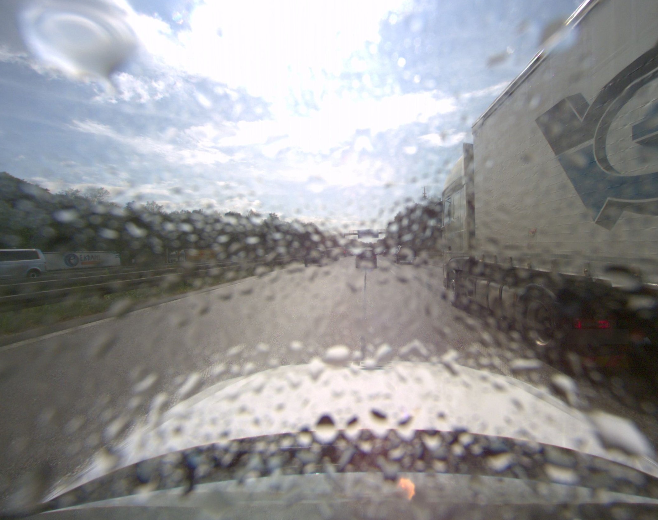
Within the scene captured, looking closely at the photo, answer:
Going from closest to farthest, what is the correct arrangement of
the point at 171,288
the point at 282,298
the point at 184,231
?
the point at 282,298
the point at 171,288
the point at 184,231

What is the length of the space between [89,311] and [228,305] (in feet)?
10.3

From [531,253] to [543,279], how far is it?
1.39 m

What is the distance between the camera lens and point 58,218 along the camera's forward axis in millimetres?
68497

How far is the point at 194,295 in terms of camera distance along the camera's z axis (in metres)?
11.2

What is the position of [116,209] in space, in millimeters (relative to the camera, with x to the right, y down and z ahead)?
(-52437, -12645, 81921)

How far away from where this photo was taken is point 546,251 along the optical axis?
3469 millimetres

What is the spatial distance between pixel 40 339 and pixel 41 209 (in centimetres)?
7892

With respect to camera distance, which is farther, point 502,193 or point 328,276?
point 328,276

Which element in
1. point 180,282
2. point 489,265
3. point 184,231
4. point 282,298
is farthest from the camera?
point 184,231

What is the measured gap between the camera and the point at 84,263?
5955 centimetres

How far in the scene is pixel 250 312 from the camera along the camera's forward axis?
772 cm

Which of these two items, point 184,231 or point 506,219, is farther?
point 184,231

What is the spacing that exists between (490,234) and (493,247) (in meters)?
0.26

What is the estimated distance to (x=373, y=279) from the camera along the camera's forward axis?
14.7 m

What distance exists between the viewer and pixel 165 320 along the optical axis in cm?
715

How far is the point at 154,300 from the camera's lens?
10288 mm

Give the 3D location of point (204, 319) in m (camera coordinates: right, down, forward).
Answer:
(-2.70, 1.29, 7.12)

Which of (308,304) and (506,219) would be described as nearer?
(506,219)

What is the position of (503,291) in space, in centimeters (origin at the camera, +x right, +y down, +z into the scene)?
(303, 54, 487)

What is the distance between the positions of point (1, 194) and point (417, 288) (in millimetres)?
91321

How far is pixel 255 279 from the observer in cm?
1621

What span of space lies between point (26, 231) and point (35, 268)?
23.1 metres
